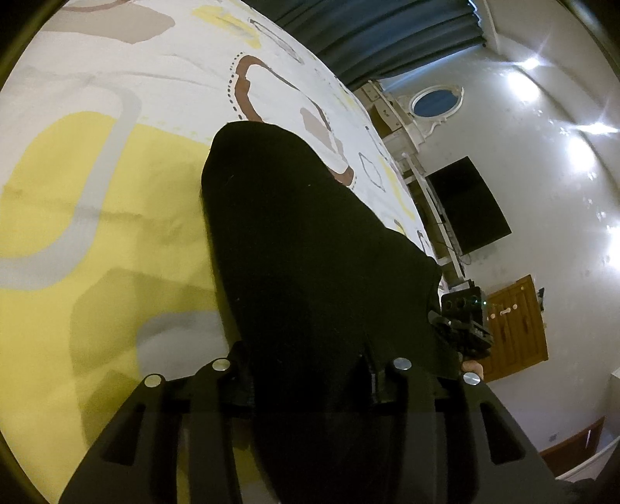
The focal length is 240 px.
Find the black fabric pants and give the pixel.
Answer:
(310, 240)

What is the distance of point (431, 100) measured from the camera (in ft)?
7.600

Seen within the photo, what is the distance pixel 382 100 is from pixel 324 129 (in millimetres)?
2612

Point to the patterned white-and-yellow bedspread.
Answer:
[97, 186]

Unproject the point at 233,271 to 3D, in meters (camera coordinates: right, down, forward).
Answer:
(-0.037, 0.007, 0.109)

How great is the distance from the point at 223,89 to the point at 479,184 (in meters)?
2.242

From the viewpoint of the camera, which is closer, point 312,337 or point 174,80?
point 312,337

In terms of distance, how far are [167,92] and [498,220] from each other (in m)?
2.183

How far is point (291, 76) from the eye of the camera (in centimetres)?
44.1

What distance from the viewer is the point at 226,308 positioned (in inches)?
4.94

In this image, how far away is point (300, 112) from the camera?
36.5cm

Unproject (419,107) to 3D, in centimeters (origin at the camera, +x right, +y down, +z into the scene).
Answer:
(141.5, -196.0, 242.6)

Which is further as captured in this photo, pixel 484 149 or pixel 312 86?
pixel 484 149

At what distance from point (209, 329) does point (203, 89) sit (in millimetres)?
229

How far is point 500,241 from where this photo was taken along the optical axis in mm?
1647

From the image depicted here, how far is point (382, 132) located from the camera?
227.0 cm

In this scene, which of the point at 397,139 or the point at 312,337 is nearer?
the point at 312,337

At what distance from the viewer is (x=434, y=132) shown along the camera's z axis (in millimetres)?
2273

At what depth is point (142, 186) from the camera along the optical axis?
10.8 cm
